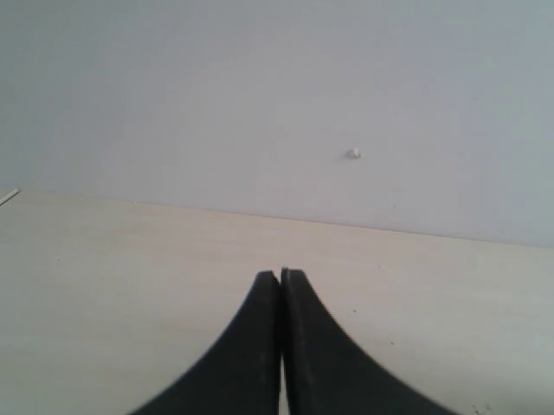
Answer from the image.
How far back from the lens is the point at (178, 330), in millimeters? Number only.
=> 433
Given the point at (502, 169) and the point at (416, 28), return the one closer to the camera.
=> point at (416, 28)
What depth does the camera see the point at (44, 118) at, in millimeters? Number only.
=> 618
Estimate the camera's range to the point at (164, 79). Give it in millimeters. Number only.
=> 599
How far does the camera sit from the point at (364, 40), in millimeters? Number only.
=> 583
